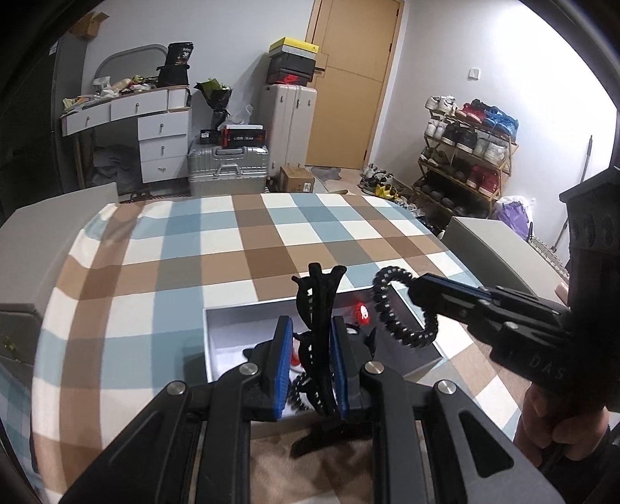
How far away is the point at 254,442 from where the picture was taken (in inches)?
5.94

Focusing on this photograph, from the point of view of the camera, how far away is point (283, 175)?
145.1 centimetres

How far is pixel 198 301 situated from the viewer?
0.836 feet

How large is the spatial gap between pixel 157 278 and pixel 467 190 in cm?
176.0

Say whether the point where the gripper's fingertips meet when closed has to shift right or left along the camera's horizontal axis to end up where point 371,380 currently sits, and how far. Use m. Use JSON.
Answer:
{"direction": "right", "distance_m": 0.021}

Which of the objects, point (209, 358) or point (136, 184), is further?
point (136, 184)

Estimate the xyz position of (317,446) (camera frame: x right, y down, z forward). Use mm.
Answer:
(6, 149, 155)

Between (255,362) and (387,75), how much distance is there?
265.3cm

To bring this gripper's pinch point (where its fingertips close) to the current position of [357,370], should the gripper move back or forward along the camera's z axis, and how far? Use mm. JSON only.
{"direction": "back", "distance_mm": 52}

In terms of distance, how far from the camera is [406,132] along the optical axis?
6.136 ft

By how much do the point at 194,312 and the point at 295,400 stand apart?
15.0 centimetres

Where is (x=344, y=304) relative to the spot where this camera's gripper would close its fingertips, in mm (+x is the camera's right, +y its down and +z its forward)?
(33, 4, 100)

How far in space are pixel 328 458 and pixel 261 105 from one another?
1.970m

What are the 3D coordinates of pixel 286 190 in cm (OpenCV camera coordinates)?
(-15.3, -46.0, 143.1)

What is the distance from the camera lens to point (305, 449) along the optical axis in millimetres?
151

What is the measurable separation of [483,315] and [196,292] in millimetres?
281

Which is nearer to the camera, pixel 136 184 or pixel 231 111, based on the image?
pixel 136 184

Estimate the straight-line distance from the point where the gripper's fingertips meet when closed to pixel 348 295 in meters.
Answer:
0.100

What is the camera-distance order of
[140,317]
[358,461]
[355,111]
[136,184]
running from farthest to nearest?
[355,111] > [136,184] > [140,317] > [358,461]

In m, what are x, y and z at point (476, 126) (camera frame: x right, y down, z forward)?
(1.022, -0.854, 1.015)

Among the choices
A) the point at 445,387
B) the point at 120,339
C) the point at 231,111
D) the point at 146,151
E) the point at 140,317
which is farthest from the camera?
the point at 231,111

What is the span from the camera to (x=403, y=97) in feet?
5.777

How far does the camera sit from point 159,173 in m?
1.270

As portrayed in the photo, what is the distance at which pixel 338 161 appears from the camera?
2.270 m

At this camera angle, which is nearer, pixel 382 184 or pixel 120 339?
pixel 120 339

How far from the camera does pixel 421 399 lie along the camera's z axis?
66 millimetres

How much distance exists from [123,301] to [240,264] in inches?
6.64
